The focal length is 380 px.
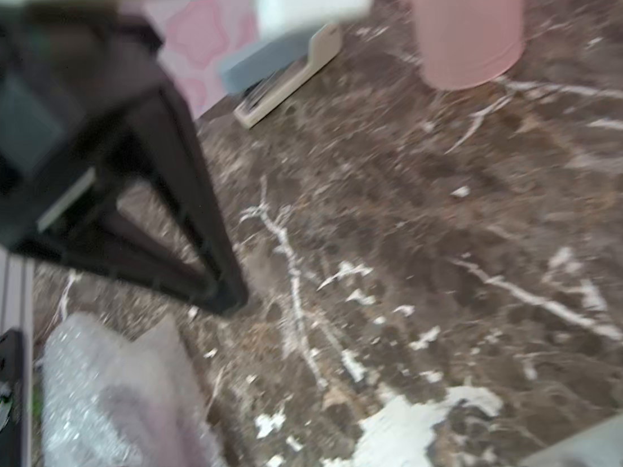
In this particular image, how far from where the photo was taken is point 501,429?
19.4 centimetres

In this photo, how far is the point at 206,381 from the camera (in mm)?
289

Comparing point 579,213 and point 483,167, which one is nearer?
point 579,213

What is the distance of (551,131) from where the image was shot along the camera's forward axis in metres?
0.294

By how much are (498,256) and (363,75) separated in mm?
266

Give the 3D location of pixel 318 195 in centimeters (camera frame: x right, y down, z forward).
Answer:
(0.7, -3.1, 35.9)

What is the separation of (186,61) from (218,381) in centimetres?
46.5

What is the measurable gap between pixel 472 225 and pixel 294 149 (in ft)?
0.684

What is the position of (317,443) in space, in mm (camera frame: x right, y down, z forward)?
(4, 124, 228)

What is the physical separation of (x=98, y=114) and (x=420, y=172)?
271mm

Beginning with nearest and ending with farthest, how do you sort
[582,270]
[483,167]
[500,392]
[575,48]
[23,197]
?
[23,197], [500,392], [582,270], [483,167], [575,48]

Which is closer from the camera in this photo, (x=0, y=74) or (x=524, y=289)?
(x=0, y=74)

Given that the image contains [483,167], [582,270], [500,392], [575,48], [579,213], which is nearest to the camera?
[500,392]

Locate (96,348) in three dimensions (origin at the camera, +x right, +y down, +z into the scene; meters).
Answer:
(-0.148, 0.075, 0.257)

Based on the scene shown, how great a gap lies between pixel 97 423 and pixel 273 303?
14.1cm

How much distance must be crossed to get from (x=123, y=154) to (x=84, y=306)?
1.198 feet

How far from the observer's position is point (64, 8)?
0.341 feet

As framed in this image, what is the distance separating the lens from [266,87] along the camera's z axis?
467 mm

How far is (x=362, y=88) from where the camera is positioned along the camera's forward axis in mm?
428

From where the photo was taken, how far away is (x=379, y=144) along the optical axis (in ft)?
1.195

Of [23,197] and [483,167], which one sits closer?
[23,197]

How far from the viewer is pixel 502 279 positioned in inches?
9.55

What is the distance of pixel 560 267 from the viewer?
9.15 inches
